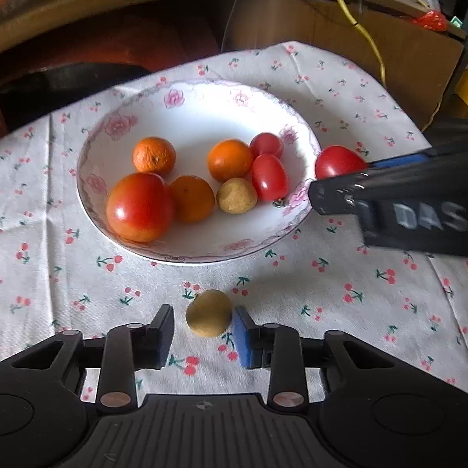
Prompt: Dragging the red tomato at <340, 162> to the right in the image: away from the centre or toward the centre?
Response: Away from the centre.

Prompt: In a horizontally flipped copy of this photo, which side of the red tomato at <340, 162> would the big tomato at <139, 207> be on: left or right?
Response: Right.

